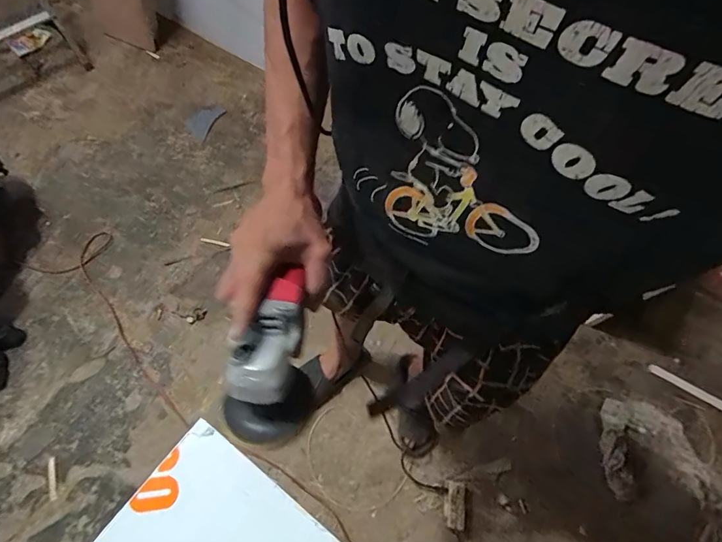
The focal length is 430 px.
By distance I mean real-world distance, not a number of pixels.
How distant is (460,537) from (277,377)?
3.613 ft

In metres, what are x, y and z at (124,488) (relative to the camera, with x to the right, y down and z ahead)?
(-0.644, 0.588, 1.161)

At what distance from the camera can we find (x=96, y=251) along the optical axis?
1449 mm

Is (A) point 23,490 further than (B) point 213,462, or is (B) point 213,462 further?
(A) point 23,490

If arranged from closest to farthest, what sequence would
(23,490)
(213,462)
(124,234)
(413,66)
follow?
1. (413,66)
2. (213,462)
3. (23,490)
4. (124,234)

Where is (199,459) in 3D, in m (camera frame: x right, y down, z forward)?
(-0.151, 0.174, 0.400)

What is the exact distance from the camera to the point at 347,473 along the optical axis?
47.86 inches

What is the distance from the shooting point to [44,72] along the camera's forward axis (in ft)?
5.773

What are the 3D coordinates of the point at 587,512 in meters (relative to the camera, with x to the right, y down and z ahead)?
(0.615, 0.657, 1.250)

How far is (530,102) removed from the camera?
230 mm

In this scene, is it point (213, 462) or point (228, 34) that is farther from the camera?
point (228, 34)

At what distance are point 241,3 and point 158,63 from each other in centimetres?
46.3

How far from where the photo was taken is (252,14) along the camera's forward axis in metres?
1.745

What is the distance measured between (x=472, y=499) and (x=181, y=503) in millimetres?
1061

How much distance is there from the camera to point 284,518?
0.387 meters

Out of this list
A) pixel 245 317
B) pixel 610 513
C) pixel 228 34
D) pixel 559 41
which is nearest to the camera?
pixel 559 41

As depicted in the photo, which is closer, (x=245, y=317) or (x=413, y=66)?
(x=413, y=66)

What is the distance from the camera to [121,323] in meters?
1.355

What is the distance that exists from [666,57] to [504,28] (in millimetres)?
67

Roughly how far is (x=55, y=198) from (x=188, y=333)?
76.3cm

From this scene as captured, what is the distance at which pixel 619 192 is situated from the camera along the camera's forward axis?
9.71 inches

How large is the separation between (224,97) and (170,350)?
1060 millimetres

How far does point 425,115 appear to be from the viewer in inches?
11.41
